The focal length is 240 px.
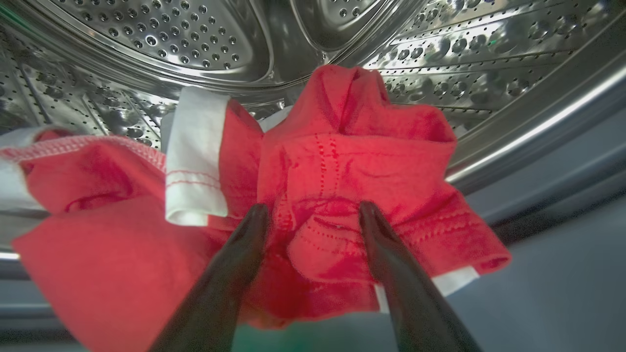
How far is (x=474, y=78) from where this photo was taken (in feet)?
0.87
